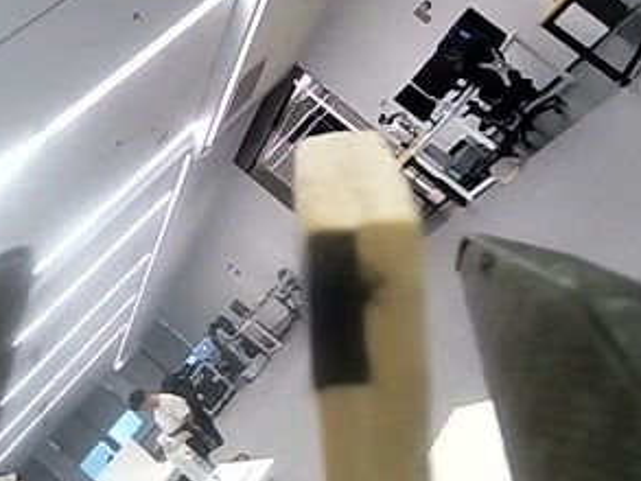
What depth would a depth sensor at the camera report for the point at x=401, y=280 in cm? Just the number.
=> 8.4
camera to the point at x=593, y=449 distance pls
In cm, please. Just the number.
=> 7.0
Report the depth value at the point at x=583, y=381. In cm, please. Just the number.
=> 7.2
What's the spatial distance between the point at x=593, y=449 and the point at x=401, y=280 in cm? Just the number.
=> 2.7
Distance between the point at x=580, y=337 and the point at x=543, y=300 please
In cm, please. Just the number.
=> 0.7
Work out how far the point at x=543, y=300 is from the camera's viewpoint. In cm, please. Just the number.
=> 7.8
